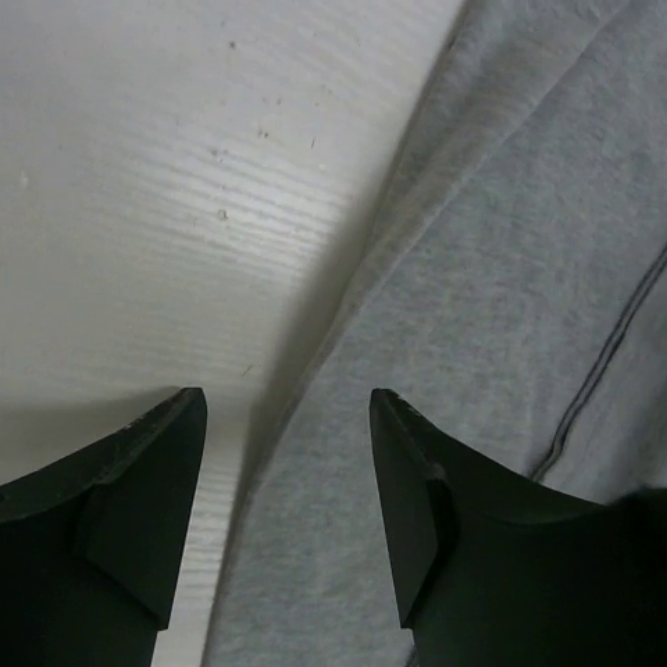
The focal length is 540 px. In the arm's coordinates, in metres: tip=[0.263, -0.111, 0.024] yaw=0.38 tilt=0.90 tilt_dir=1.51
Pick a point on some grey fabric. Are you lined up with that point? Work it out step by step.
Grey fabric: pixel (577, 125)
Going straight down, the gripper lands at: (261, 392)
Error right in the image ~ 0.133 m
Error up in the image ~ 0.095 m
Image right, in the arm's axes = (cos(yaw), sin(yaw)) = (cos(0.38), sin(0.38)) = (0.929, 0.371)
Image up, in the arm's axes = (-sin(yaw), cos(yaw)) = (-0.371, 0.929)
Move = error right * image right + error up * image up = 0.133 * (0.929, 0.371) + 0.095 * (-0.371, 0.929) = (0.088, 0.138) m
Target = tip + move = (0.263, -0.111) + (0.088, 0.138) = (0.351, 0.027) m
Length of the move = sqrt(0.088**2 + 0.138**2) = 0.164 m
Lined up (within 0.02 m)? 0.164 >= 0.02, so no
